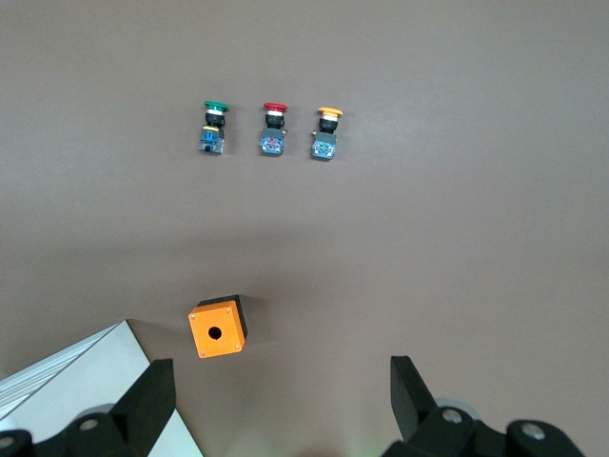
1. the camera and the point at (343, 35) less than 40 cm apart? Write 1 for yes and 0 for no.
0
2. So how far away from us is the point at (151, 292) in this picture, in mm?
Along the camera's viewing axis, the point at (151, 292) is 649 mm out.
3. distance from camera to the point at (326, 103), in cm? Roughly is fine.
Relative to the camera, the point at (326, 103) sits at a depth of 60 cm.
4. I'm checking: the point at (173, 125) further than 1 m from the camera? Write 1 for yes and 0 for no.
0
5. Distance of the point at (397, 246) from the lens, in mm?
The range from the camera to the point at (397, 246) is 630 mm.
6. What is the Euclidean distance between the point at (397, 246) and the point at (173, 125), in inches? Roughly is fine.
The point at (397, 246) and the point at (173, 125) are 17 in apart.
